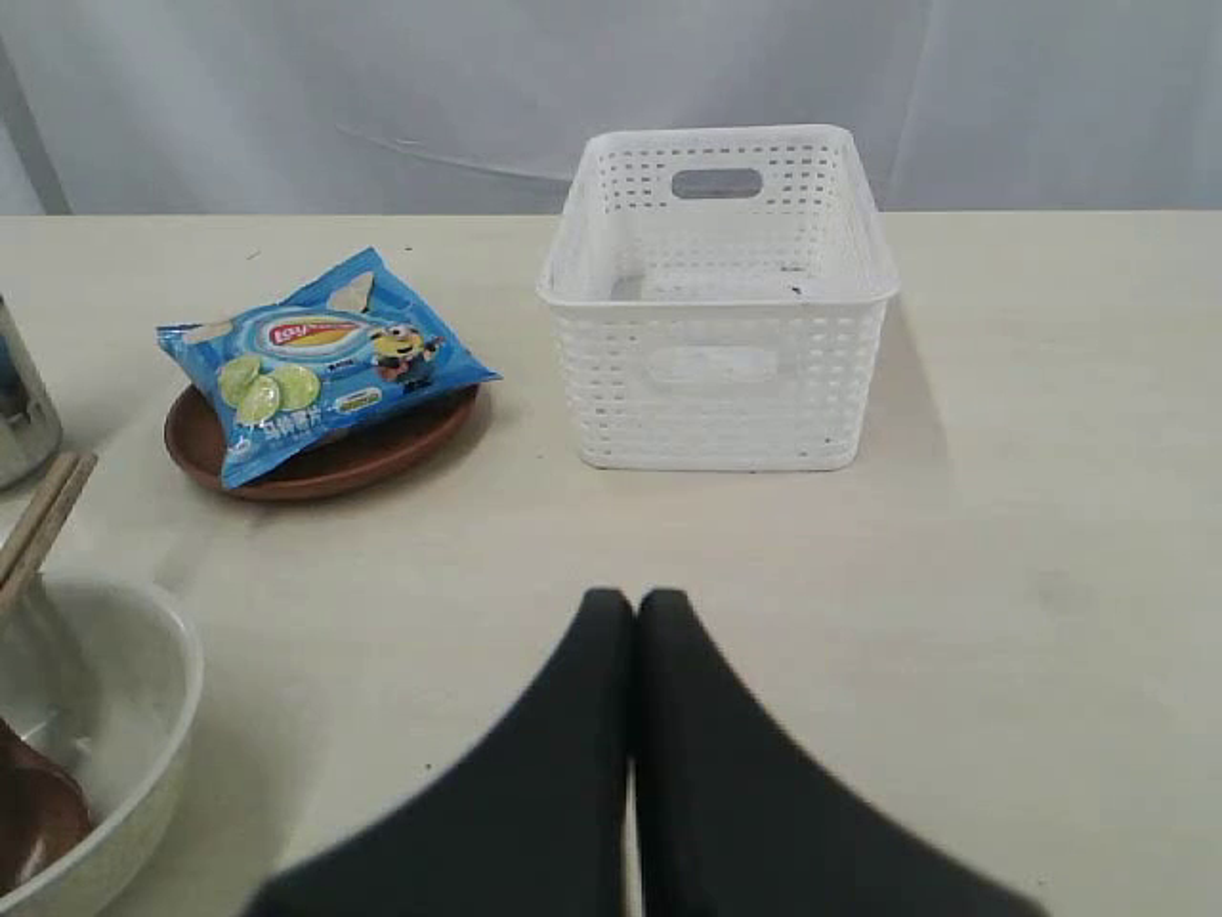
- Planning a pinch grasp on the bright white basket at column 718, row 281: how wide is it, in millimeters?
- 136 millimeters.
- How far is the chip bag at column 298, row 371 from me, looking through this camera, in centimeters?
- 42.6 centimeters.
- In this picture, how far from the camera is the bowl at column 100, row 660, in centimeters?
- 32.2 centimeters.
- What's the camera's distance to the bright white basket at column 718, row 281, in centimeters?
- 57.9 centimeters.
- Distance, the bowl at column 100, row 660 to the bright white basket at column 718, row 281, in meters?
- 0.389 meters.
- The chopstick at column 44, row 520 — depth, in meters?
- 0.331 meters.
